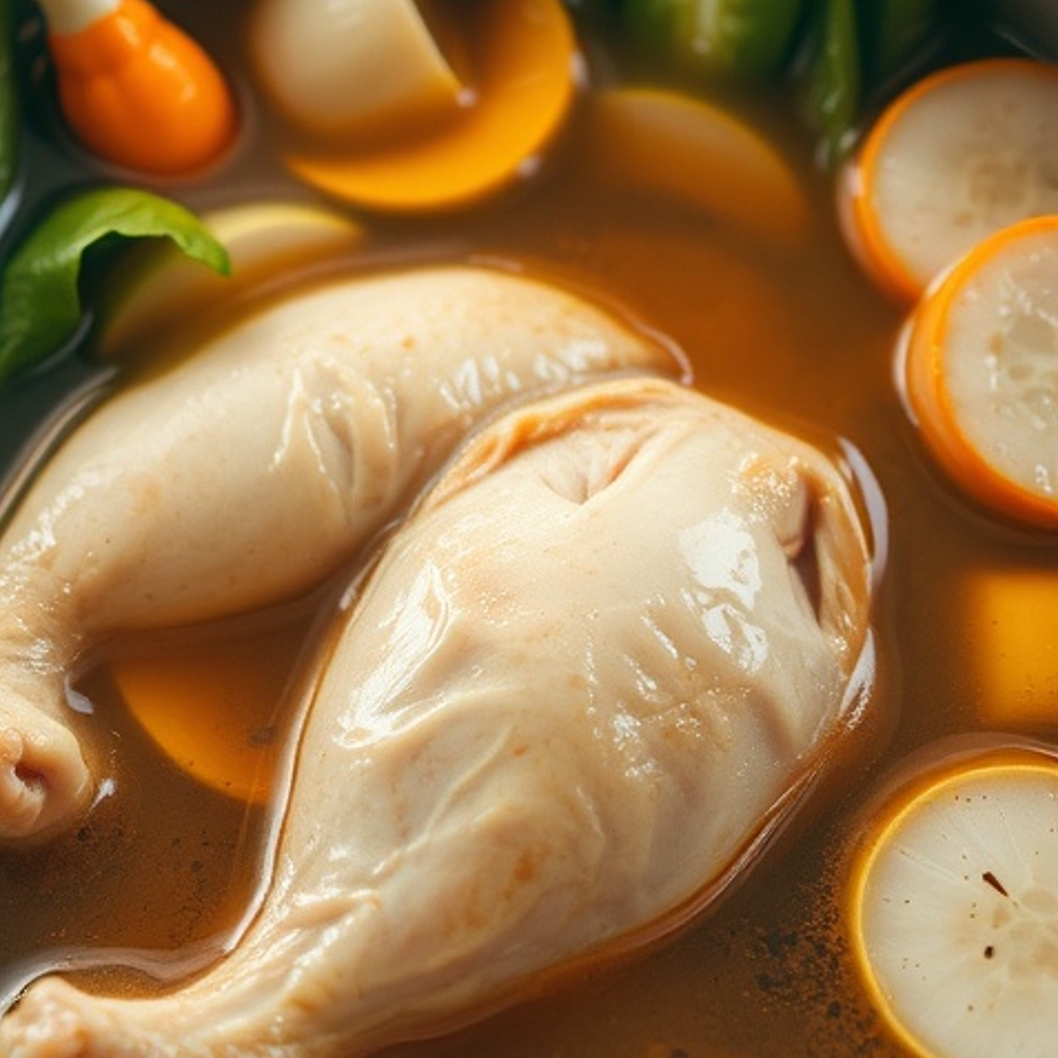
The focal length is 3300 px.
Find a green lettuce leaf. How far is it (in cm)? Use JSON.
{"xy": [58, 273], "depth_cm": 47.3}
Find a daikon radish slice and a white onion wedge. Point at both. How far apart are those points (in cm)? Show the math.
Daikon radish slice: pixel (695, 160), depth ≈ 50.3 cm
White onion wedge: pixel (355, 34), depth ≈ 50.2 cm
Gap in the image plane ≈ 5.5 cm
Depth gap = 50.3 − 50.2 = 0.1 cm
Straight-line distance = √(gap in the image plane² + depth gap²) = √(5.5² + 0.1²) = 5.5 cm
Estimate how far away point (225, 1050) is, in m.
0.41
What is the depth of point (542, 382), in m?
0.47
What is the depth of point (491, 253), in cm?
49.8
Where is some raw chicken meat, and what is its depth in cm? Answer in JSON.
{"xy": [475, 806], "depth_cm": 41.6}
